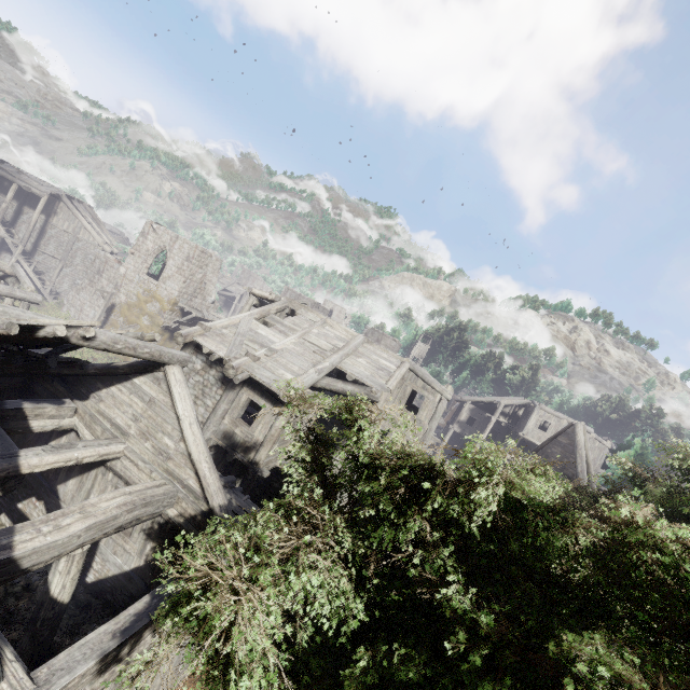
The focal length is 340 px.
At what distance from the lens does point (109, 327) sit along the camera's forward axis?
28.9m

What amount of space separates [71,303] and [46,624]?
32509 mm

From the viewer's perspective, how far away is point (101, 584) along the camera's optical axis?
9633mm

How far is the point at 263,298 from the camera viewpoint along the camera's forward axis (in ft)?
61.4

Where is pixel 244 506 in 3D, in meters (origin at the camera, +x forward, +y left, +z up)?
(10.06, 2.94, -4.70)

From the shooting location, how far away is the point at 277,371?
12.6 meters

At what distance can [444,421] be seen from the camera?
53875 mm

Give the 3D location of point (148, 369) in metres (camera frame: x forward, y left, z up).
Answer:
(9.66, 5.51, -0.68)

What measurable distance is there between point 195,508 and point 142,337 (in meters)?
4.46

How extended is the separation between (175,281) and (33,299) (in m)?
10.2

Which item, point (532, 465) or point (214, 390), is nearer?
point (532, 465)

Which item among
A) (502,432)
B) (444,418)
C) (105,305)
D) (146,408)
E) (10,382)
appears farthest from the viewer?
(444,418)

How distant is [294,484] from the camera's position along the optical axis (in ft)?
20.1

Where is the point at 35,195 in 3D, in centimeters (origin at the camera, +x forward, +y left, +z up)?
(3372, 3029, 1459)

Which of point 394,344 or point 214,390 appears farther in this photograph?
point 394,344

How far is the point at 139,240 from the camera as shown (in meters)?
29.1

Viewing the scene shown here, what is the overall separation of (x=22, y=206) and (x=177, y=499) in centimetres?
4070

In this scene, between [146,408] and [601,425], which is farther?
[601,425]

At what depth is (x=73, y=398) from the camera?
10141 mm

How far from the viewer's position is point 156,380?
9641 mm

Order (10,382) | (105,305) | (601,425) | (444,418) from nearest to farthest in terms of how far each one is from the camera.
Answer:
1. (10,382)
2. (105,305)
3. (444,418)
4. (601,425)

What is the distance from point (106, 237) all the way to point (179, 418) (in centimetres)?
3937

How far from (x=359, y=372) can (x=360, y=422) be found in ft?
31.0
